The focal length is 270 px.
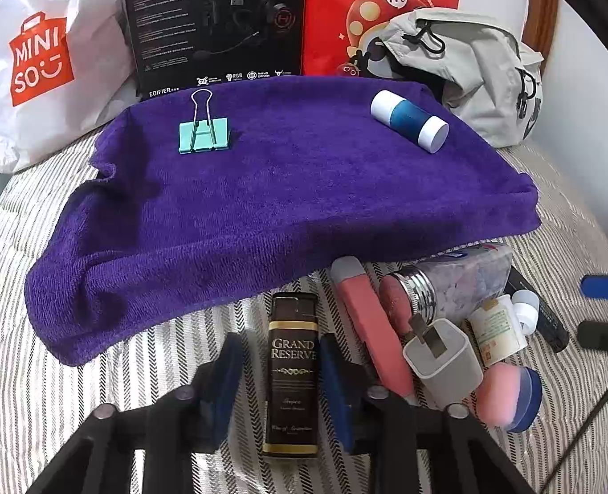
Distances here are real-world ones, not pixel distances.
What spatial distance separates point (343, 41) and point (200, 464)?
1.346 feet

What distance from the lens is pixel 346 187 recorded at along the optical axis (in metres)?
0.19

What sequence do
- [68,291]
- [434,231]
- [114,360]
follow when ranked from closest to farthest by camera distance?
[68,291] < [114,360] < [434,231]

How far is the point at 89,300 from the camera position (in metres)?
0.09

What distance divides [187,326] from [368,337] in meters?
0.09

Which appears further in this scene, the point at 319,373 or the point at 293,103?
the point at 293,103

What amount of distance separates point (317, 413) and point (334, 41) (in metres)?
0.37

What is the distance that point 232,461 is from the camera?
3.41 inches

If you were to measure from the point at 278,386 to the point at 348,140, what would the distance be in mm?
206

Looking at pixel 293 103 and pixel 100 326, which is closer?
pixel 100 326

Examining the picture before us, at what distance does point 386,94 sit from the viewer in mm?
238

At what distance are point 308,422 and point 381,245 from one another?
9.4 cm

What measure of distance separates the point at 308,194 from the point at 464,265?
107 millimetres

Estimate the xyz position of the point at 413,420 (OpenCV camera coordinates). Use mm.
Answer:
(32, 47, 61)

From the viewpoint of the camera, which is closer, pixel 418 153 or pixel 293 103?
pixel 418 153

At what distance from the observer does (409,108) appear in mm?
226

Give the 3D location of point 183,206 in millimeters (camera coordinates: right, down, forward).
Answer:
(-78, -28, 166)

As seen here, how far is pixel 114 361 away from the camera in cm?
10.6

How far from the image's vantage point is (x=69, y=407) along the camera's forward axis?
0.277ft

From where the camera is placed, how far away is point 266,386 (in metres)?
0.11

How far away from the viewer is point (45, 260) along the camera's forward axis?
89mm

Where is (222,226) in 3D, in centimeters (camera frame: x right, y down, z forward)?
(-4.9, -1.3, 15.8)

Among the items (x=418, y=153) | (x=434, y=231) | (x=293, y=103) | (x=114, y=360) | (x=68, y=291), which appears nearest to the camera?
(x=68, y=291)
